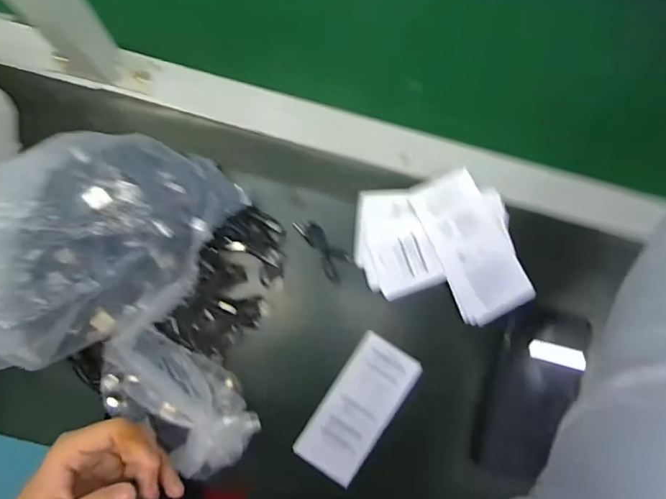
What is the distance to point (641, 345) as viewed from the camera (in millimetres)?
258

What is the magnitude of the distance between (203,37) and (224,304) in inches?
20.18

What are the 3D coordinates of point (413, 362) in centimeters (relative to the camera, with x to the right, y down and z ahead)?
(7.1, 9.9, 40.9)

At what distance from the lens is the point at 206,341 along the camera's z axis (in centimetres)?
37.2

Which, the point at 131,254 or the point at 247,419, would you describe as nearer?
the point at 131,254

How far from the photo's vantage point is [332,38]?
2.516 feet

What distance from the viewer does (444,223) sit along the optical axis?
403mm

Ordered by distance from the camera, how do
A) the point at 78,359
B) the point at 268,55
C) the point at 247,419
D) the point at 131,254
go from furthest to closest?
1. the point at 268,55
2. the point at 78,359
3. the point at 247,419
4. the point at 131,254

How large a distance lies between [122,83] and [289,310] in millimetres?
359

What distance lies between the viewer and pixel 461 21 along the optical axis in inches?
27.83

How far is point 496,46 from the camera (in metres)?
0.693

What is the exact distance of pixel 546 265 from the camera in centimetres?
54.3

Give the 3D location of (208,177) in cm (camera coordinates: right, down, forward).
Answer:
(-9.8, -5.6, 36.4)

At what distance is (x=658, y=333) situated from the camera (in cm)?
25.8

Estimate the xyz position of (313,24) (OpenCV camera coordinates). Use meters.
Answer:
(-0.031, -0.369, 0.757)

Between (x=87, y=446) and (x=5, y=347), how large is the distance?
0.278ft

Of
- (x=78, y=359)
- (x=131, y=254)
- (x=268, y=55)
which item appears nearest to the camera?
(x=131, y=254)

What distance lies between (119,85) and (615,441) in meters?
0.455

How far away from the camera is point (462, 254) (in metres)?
0.404

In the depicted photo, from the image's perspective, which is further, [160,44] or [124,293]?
[160,44]

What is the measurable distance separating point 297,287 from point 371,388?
26.6 cm

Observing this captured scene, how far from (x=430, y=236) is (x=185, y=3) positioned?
1.759 ft

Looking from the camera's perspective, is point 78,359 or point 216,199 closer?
point 216,199
